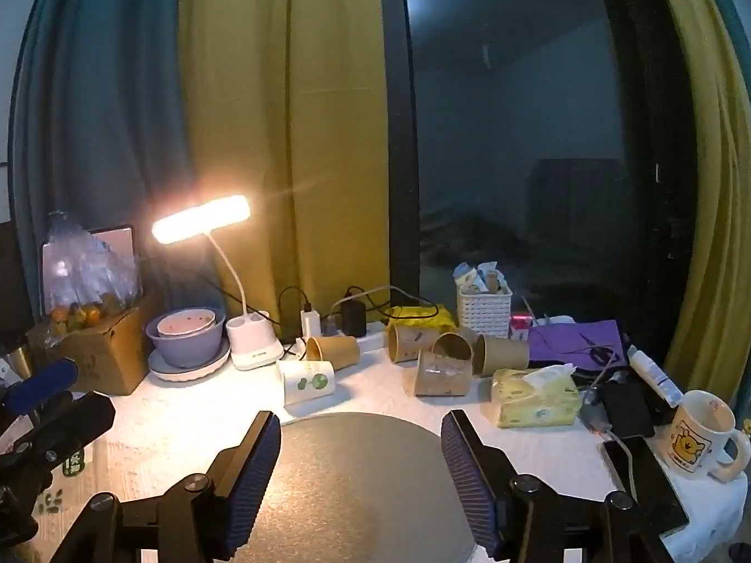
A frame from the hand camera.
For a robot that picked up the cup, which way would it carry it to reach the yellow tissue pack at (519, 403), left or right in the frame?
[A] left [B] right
B
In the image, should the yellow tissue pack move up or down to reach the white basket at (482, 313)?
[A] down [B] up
B
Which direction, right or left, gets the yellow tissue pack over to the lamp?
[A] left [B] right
A
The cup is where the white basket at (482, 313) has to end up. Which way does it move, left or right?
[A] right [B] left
B
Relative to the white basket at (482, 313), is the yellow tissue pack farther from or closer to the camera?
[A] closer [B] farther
A
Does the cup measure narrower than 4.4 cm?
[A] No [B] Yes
A
